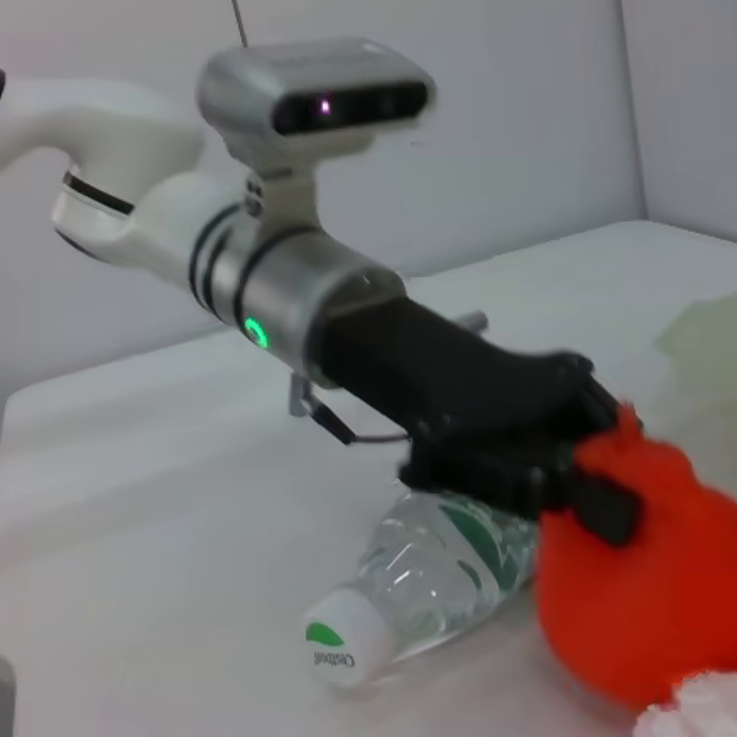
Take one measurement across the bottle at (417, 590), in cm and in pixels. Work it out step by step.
True size ≈ 4.9 cm
Edge pixels: (371, 544), (459, 632)
Apparent size = √((459 − 371)² + (632 − 544)²) = 124 px
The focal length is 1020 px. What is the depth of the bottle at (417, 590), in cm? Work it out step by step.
Depth = focal length × true size ÷ apparent size = 1020 × 4.9 ÷ 124 = 40.3 cm
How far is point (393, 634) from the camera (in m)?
0.377
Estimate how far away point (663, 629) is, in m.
0.320
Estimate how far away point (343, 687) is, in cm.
40.1
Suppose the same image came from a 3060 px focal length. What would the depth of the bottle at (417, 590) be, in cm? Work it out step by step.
Depth = focal length × true size ÷ apparent size = 3060 × 4.9 ÷ 124 = 120.9 cm
